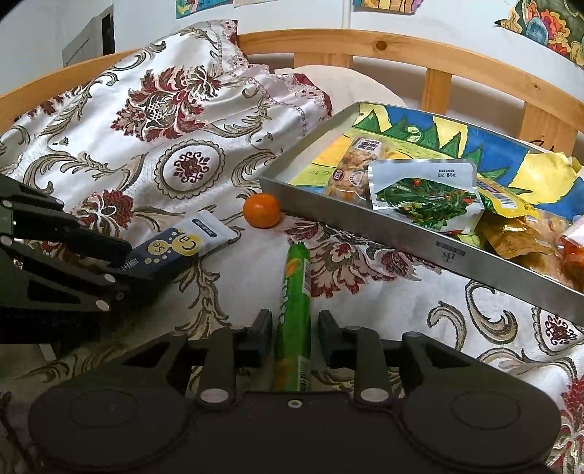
- the tray seen at 365,226 to the surface at 82,289 straight line: 19.8cm
- est. distance the green stick seen at 295,287 to the surface at 434,150: 29.3cm
- range to the tray seen at 365,226: 21.3cm
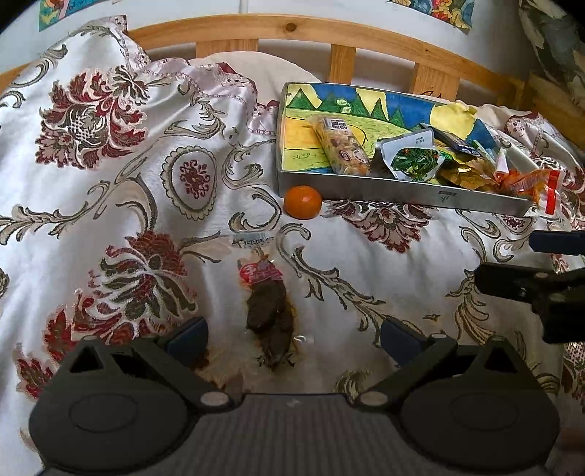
- the surface at 430,140 to the surface at 239,340 straight line: 30.0cm
- est. distance the floral bedspread seen at 110,190 to the surface at 62,229: 5.5cm
- range to the floral bedspread seen at 110,190: 18.7cm
